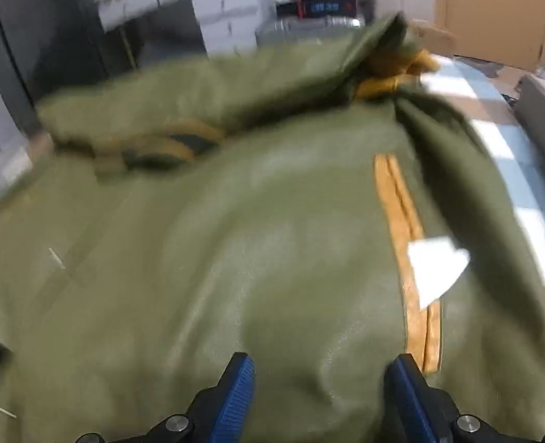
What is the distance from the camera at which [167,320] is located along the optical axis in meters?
0.14

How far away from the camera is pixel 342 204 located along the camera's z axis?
0.567ft

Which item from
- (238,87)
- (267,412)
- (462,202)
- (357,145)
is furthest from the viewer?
(238,87)

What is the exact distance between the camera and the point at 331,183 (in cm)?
18.9

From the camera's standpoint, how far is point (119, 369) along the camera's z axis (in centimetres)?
12.8

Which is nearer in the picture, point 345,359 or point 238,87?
point 345,359

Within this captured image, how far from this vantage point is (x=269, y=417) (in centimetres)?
10.0

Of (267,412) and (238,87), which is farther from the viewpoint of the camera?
(238,87)

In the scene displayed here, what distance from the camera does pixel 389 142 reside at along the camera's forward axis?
8.39 inches

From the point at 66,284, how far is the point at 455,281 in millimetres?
225

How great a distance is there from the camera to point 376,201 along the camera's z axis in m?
0.17

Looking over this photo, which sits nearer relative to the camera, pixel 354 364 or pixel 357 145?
pixel 354 364

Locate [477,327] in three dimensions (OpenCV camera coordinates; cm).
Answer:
(8.5, 4.2, 10.7)

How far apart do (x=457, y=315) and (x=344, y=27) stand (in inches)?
54.06

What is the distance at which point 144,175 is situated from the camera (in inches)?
10.16

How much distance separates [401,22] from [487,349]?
252mm

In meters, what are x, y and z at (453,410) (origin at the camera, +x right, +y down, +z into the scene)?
(0.050, 0.052, 0.067)

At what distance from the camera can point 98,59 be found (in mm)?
1604

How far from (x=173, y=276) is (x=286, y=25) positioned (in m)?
1.37

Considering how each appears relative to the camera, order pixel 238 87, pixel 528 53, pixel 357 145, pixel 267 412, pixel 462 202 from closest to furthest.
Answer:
1. pixel 267 412
2. pixel 462 202
3. pixel 357 145
4. pixel 238 87
5. pixel 528 53

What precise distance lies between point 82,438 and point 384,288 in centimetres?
12.6

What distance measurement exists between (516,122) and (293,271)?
293mm

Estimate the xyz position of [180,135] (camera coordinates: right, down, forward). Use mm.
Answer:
(-82, -76, 264)
